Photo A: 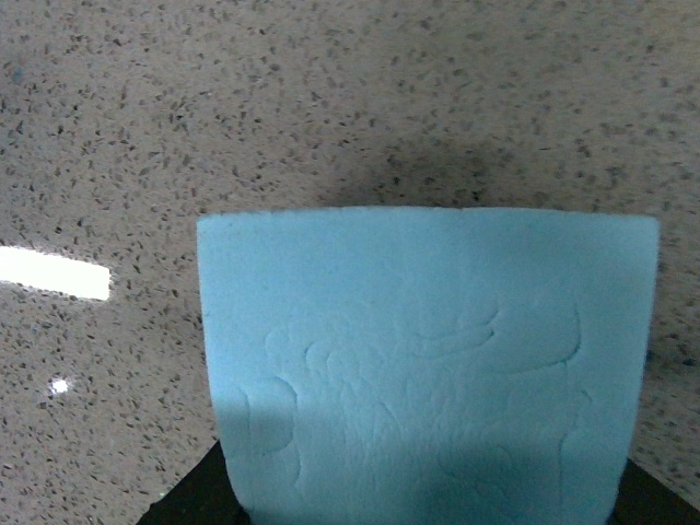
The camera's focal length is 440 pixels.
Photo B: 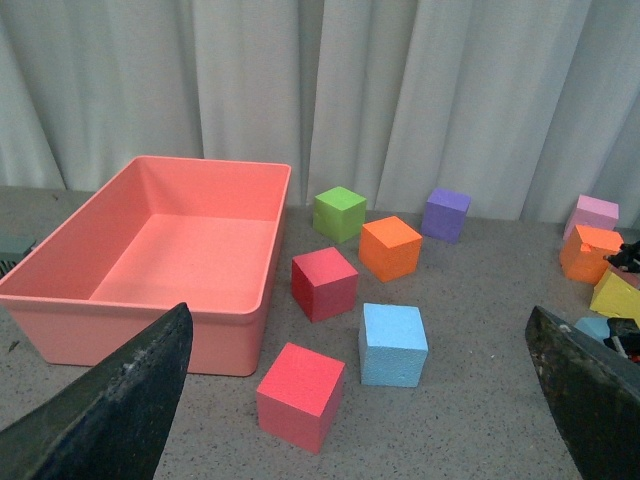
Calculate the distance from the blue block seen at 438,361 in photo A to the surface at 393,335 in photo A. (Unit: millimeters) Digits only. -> 7
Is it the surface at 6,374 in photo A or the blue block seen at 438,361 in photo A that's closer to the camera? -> blue block seen at 438,361 in photo A
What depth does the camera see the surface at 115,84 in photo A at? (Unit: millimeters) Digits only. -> 137
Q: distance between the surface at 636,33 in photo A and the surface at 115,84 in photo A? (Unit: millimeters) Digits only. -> 150
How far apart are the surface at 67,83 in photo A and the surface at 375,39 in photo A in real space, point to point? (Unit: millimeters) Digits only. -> 101
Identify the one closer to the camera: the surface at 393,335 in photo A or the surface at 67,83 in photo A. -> surface at 393,335 in photo A
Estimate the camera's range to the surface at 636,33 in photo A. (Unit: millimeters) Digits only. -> 111
